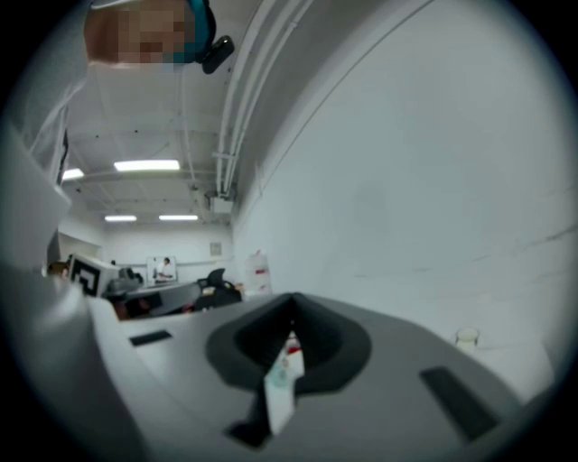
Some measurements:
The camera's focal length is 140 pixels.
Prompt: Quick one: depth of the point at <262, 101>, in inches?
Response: 72.5 inches

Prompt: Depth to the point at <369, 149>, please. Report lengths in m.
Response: 0.505 metres

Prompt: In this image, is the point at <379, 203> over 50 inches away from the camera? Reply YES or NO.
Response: NO

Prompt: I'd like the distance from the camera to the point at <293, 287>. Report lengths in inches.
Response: 44.4 inches

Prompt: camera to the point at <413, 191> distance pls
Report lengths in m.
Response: 0.371 metres

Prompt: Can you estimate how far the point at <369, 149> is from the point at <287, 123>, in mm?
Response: 1059 millimetres

